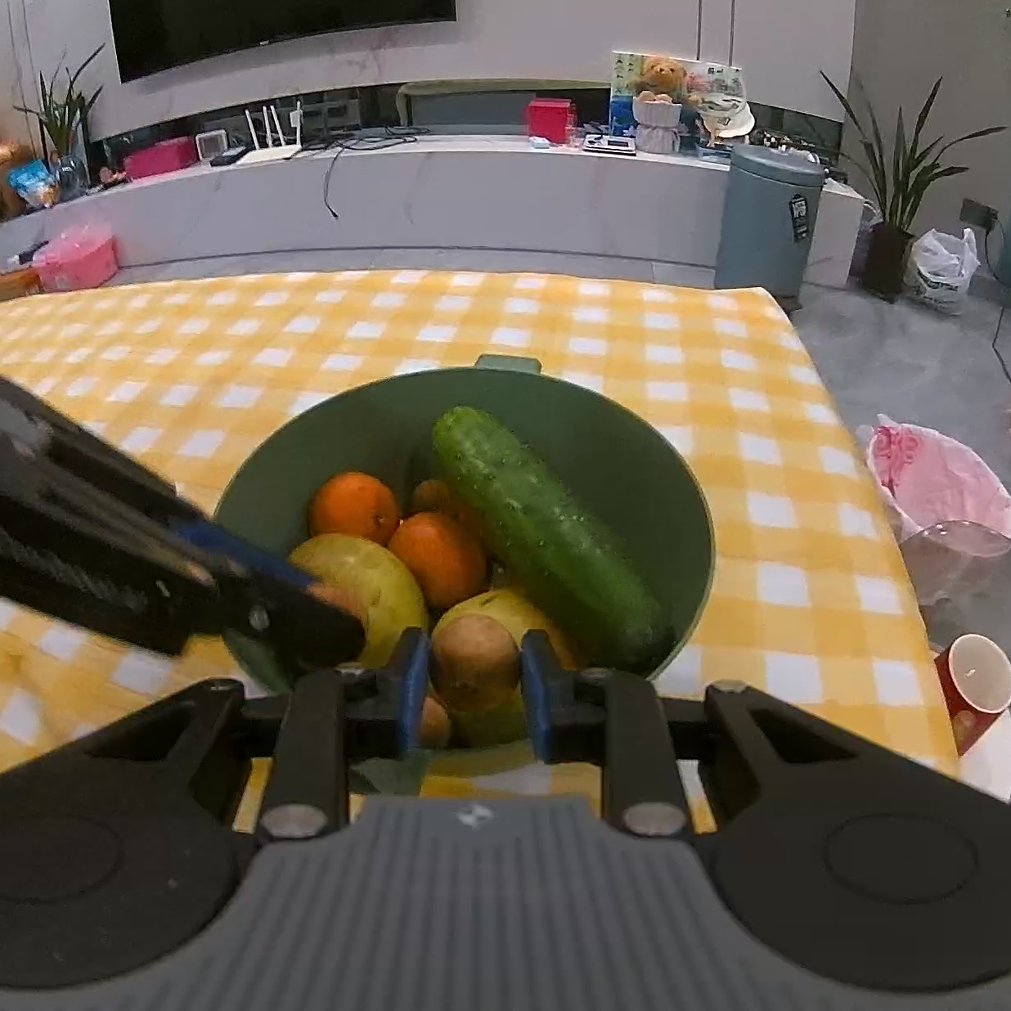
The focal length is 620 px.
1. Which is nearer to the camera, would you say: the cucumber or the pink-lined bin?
cucumber
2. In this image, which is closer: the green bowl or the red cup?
green bowl
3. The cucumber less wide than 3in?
Yes
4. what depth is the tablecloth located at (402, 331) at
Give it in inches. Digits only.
19.1
